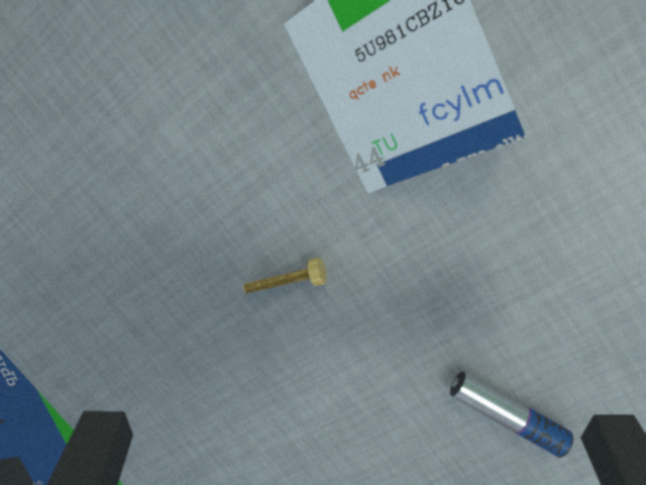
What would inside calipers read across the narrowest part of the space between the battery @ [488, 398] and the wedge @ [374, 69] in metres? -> 0.072
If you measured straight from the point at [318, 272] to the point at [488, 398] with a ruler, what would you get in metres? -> 0.073
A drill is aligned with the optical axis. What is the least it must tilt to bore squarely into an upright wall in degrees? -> 68
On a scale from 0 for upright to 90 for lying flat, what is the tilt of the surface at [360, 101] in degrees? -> 64
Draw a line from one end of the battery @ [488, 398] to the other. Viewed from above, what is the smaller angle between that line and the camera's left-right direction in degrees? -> 28
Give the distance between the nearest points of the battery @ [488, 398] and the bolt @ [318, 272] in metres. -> 0.057
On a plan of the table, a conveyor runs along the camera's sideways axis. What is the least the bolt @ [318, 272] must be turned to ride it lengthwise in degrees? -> 18
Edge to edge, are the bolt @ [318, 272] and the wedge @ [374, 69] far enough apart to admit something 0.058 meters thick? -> nope
